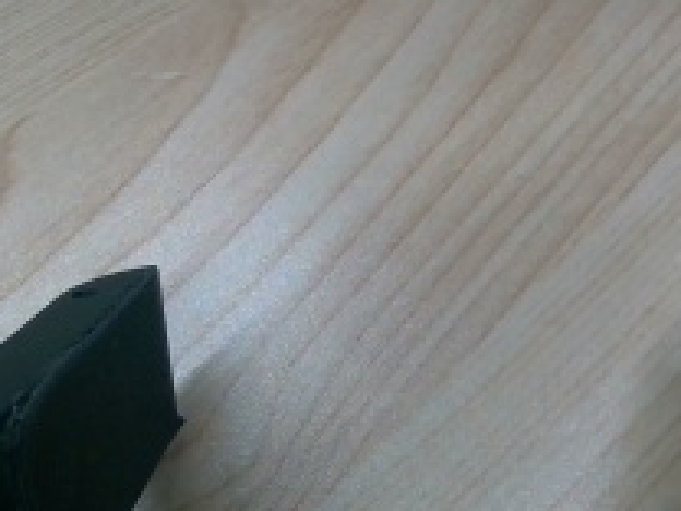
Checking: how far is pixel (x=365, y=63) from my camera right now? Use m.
0.134
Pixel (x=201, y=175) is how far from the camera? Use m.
0.124
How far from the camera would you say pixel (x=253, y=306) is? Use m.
0.112
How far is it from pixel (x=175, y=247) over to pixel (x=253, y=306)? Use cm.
1.7
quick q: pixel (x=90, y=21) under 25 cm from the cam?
yes
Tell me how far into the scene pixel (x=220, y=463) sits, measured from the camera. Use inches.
3.9
